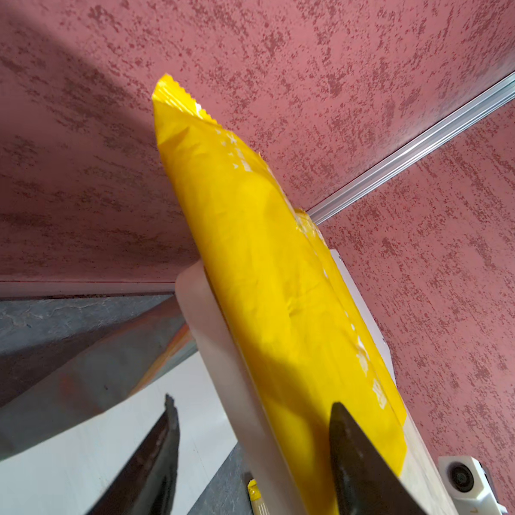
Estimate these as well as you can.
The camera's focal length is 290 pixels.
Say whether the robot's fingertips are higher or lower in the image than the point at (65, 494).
The robot's fingertips are higher in the image.
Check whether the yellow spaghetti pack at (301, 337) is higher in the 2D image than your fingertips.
Yes.
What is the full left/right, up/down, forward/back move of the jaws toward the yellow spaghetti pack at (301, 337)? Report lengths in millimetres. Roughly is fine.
Seen from the gripper's frame, the fingertips reach the yellow spaghetti pack at (301, 337) by moving 17 mm right, 19 mm up and 17 mm forward.
